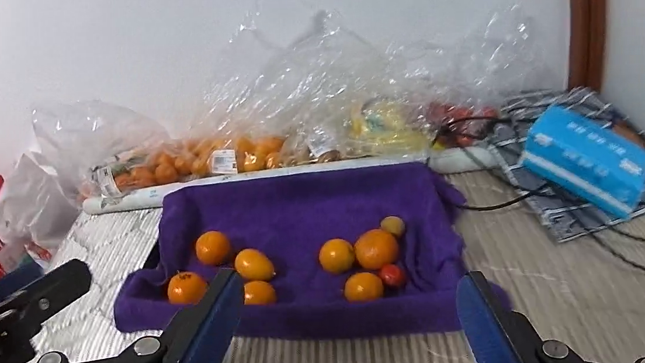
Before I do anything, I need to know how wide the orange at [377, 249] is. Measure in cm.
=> ~4.2 cm
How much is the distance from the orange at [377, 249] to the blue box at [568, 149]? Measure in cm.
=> ~23.9 cm
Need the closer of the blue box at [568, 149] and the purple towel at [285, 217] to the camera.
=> The blue box
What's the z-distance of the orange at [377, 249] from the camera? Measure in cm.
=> ~34.0 cm
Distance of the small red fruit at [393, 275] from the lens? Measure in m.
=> ~0.319 m
